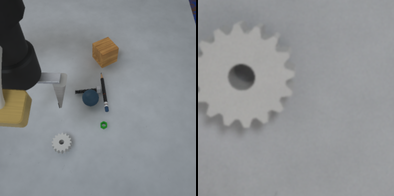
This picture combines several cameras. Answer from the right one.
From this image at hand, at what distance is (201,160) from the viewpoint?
0.251m

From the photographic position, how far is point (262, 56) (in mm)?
220

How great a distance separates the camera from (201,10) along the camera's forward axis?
0.234m

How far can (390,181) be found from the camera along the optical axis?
0.250 m

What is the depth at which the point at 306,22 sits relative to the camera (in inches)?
9.19
